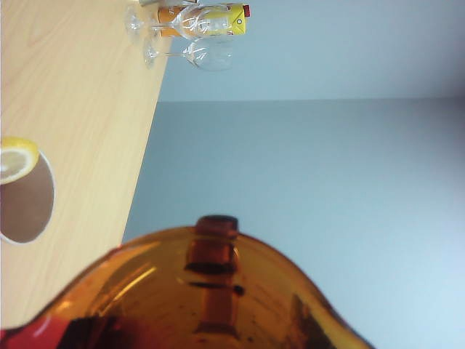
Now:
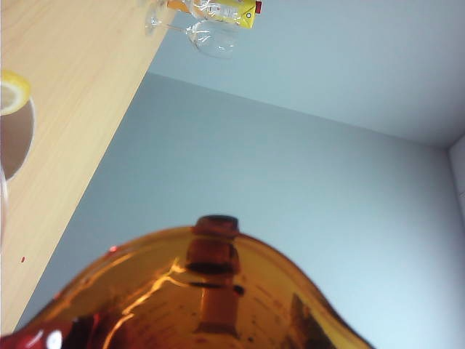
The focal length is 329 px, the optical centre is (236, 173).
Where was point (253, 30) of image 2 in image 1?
[248, 35]
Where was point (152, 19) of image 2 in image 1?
[150, 52]
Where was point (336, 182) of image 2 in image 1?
[372, 160]
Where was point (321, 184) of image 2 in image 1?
[357, 166]
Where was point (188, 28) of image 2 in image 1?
[184, 51]
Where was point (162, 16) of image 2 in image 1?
[158, 46]
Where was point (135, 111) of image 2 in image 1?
[159, 141]
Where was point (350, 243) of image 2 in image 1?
[403, 219]
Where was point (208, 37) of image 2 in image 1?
[205, 54]
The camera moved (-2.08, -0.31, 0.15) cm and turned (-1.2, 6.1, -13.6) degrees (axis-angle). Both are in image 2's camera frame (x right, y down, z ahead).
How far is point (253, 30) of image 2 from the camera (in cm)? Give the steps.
In image 1: (248, 35)
Lens distortion: small
With the camera's turn undone = (248, 35) rotated by (1.2, -6.1, 13.6) degrees = (246, 30)
Shift in x = 246 - 253 = -7 px, too small to triangulate
Estimated depth ~ 200.3 cm
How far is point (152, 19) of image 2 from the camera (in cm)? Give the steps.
In image 1: (150, 52)
Lens distortion: small
With the camera's turn undone = (150, 52) rotated by (1.2, -6.1, 13.6) degrees = (144, 19)
Shift in x = 144 - 152 = -8 px, too small to triangulate
Estimated depth ~ 77.2 cm
